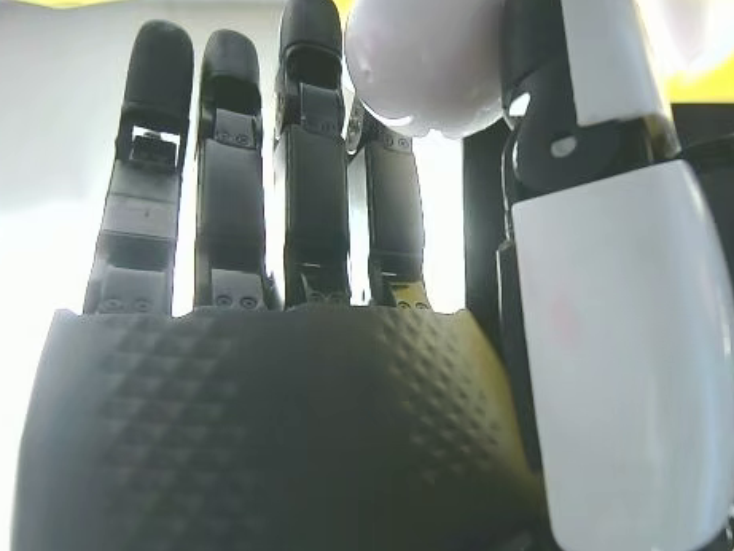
Please estimate how far pixel [190, 16] lies from pixel [66, 19]. I need it in inches. 3
how far away is pixel [72, 16] from the camera in this shot
I need it in inches. 12
distance from camera to pixel [134, 8] (inches)? 13
What's the camera's distance to pixel [31, 317] (inches)? 13
Let me know the depth of pixel [156, 11]. I need it in inches. 13
What distance is there between pixel [31, 317] and pixel [134, 8] (inches)? 8
